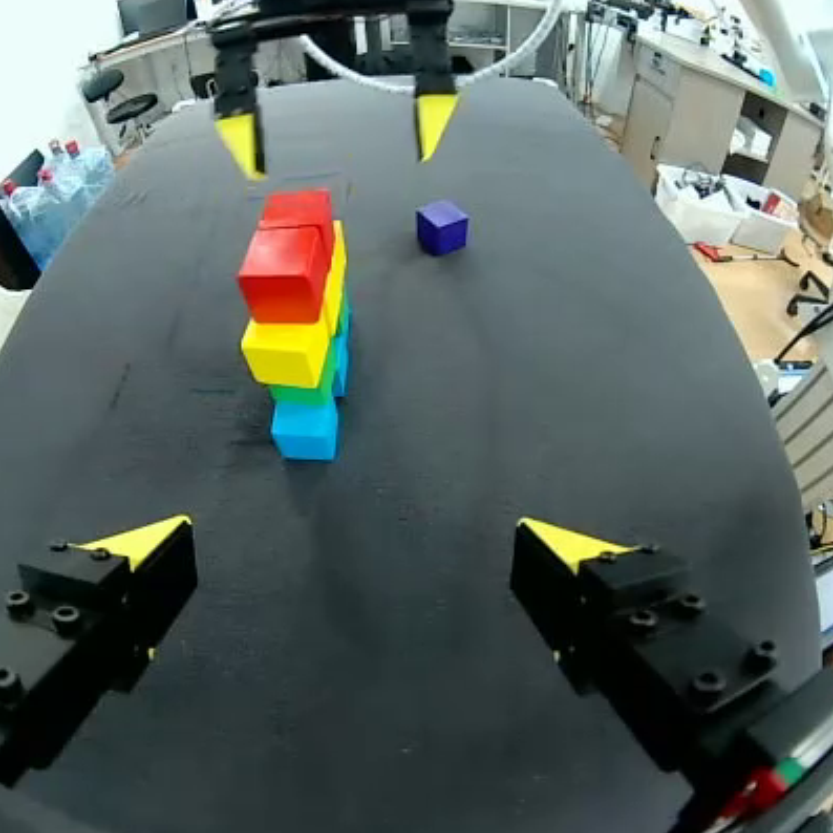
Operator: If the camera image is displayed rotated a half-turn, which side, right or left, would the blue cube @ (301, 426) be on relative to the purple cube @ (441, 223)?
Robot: Right
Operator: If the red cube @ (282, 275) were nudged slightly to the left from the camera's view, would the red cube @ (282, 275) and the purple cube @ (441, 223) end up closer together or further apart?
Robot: Further apart
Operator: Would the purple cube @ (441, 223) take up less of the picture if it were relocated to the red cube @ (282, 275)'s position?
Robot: No
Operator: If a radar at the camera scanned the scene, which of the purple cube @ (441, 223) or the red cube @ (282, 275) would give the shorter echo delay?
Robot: The red cube
